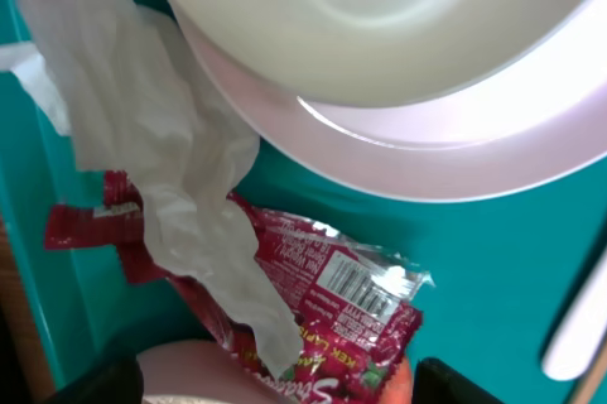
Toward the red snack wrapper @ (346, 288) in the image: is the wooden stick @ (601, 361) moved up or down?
up
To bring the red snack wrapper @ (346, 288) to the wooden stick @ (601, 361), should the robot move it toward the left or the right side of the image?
right
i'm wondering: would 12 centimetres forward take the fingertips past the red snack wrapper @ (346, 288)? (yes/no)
yes
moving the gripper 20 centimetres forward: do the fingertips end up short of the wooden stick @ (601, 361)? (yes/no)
no
